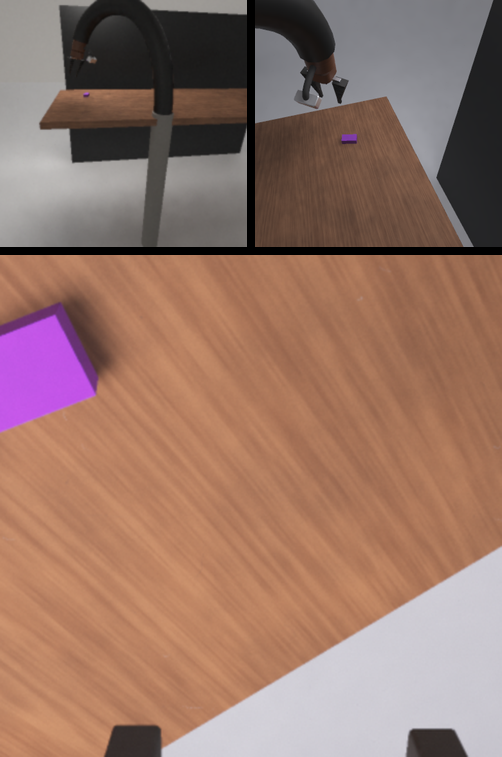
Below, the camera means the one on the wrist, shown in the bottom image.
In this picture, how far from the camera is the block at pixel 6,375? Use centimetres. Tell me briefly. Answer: Along the camera's viewing axis, the block at pixel 6,375 is 17.6 cm out.
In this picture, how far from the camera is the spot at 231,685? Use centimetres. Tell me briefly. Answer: Along the camera's viewing axis, the spot at 231,685 is 27.1 cm out.
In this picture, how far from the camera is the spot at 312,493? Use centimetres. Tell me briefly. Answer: Along the camera's viewing axis, the spot at 312,493 is 22.8 cm out.
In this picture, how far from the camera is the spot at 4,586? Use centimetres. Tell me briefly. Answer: Along the camera's viewing axis, the spot at 4,586 is 22.8 cm out.
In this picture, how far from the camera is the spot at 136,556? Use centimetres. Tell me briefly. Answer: Along the camera's viewing axis, the spot at 136,556 is 23.0 cm out.
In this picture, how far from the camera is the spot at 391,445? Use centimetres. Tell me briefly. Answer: Along the camera's viewing axis, the spot at 391,445 is 22.2 cm out.
